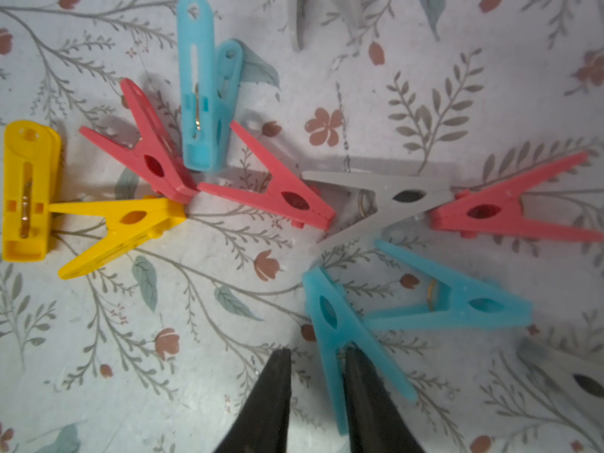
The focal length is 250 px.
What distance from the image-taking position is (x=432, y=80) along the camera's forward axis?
10.2 cm

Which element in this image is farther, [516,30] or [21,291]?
[21,291]

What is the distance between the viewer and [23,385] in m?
0.123

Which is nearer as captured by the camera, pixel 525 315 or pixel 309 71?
pixel 525 315

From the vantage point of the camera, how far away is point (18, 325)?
12.5 centimetres

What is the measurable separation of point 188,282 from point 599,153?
0.567ft

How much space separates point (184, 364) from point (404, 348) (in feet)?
0.302

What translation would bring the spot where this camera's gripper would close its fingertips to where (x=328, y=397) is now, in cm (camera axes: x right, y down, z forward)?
(0.4, 1.4, 0.6)

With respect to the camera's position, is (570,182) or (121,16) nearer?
(570,182)

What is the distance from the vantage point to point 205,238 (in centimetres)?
11.4

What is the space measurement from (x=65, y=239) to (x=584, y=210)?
22.0cm

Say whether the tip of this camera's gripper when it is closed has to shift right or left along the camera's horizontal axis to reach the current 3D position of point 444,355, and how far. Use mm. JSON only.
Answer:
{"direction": "right", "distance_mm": 49}

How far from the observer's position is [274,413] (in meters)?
0.073

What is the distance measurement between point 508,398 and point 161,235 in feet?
0.502

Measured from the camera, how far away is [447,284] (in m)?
0.087

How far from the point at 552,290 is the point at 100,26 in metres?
0.227

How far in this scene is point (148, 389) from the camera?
0.374ft

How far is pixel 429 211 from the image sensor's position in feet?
0.324

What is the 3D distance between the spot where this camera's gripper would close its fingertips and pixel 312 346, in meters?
0.009

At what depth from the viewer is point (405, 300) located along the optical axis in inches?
3.91

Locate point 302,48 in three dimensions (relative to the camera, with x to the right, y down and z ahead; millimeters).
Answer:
(0, -74, 112)

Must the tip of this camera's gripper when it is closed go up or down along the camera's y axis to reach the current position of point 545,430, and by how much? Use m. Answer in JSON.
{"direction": "down", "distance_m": 0.021}

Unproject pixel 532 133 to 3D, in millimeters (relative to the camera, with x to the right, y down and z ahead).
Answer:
(92, -34, 95)

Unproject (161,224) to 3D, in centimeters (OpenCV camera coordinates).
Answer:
(-5.8, -0.1, 10.8)

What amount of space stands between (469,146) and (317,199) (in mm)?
66
